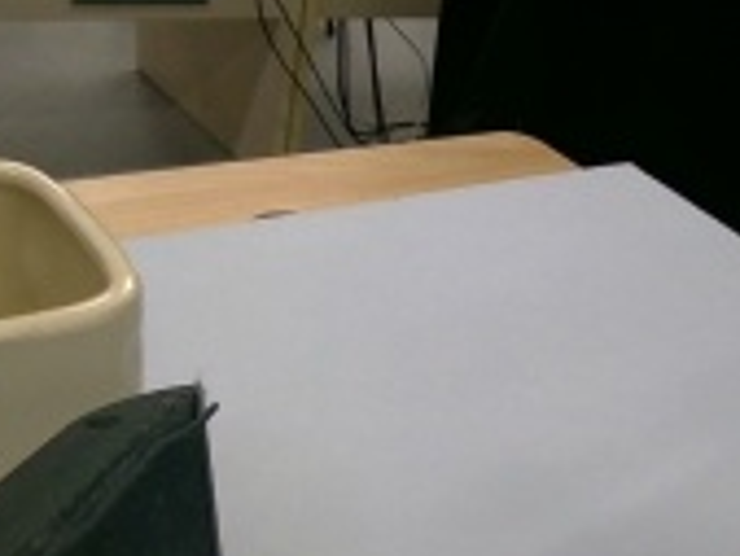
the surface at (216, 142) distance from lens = 77 in
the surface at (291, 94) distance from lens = 69 in
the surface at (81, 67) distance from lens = 85 in
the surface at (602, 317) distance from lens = 18 in
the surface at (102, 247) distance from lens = 10 in
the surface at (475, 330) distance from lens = 17 in
